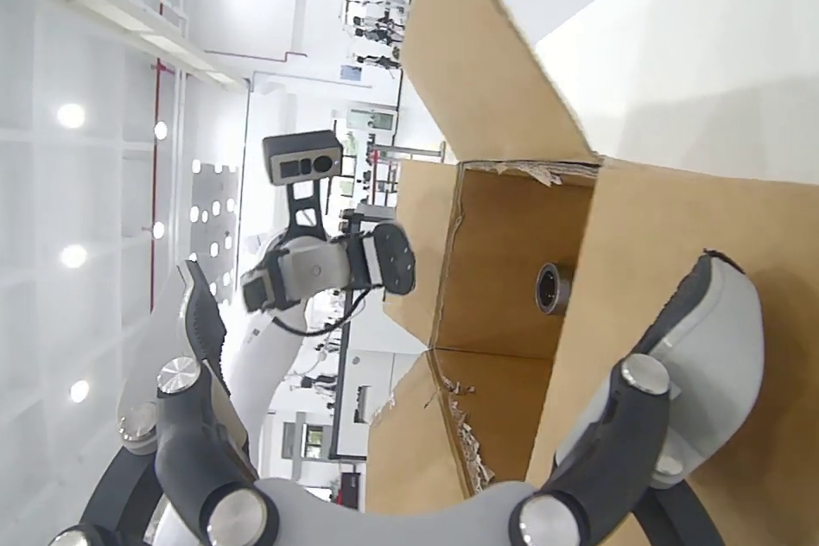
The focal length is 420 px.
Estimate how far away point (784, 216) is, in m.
0.130
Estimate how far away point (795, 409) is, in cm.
12.2
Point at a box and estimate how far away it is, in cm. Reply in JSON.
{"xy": [760, 241], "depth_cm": 13.5}
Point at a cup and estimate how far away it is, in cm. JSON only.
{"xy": [549, 287], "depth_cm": 41.0}
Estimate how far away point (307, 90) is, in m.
5.714
